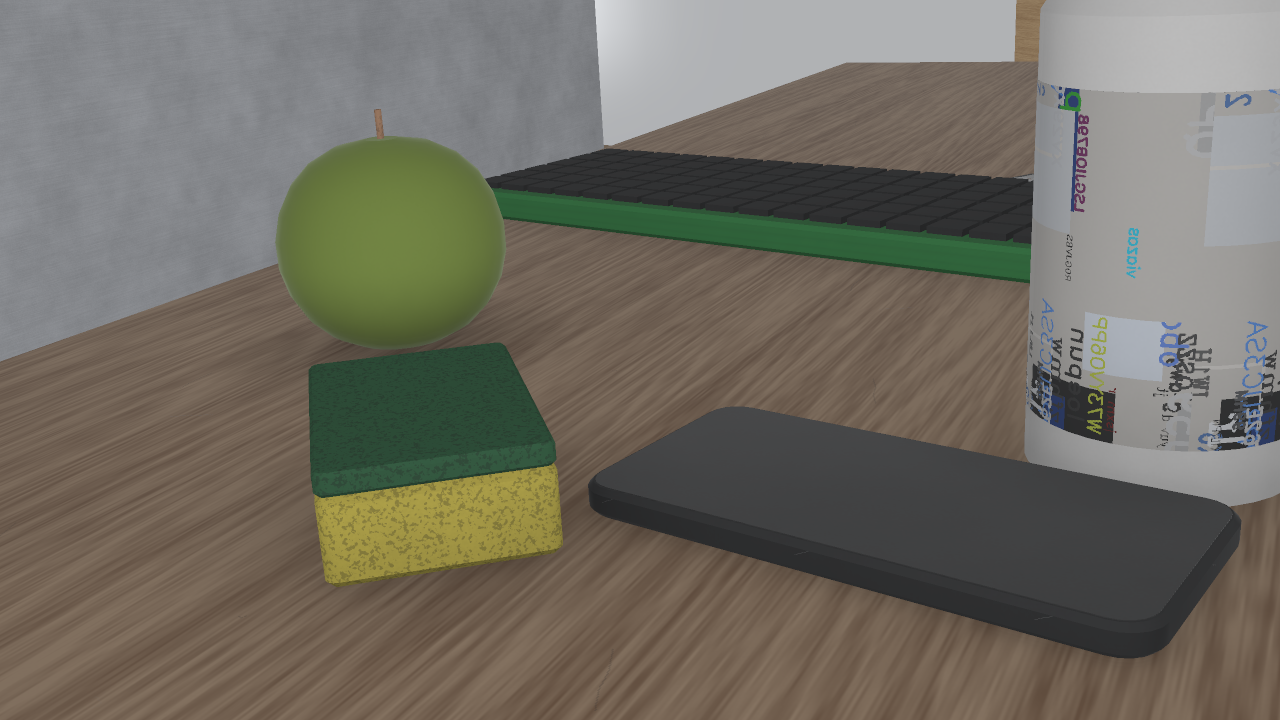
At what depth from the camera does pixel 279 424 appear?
41.9cm

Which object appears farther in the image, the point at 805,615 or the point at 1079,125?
the point at 1079,125

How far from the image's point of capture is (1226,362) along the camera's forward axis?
31.4 cm

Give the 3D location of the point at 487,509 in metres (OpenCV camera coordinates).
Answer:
(-0.036, 0.035, 0.312)

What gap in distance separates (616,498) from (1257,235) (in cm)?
16.2

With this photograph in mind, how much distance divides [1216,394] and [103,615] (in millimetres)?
264

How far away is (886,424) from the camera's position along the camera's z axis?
1.283 ft

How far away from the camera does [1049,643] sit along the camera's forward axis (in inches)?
10.65

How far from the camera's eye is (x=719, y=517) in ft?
1.041

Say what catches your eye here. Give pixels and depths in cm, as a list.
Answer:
- sponge (429, 464): 30.6 cm

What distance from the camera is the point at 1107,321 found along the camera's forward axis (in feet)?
1.055

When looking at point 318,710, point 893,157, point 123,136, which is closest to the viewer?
point 318,710

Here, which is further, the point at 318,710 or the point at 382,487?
the point at 382,487

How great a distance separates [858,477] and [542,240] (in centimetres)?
34.1

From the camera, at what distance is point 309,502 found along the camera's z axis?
0.359 metres

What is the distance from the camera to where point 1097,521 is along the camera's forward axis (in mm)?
304

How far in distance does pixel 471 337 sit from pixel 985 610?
266 mm

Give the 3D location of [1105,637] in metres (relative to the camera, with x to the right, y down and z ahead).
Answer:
(0.091, 0.054, 0.262)
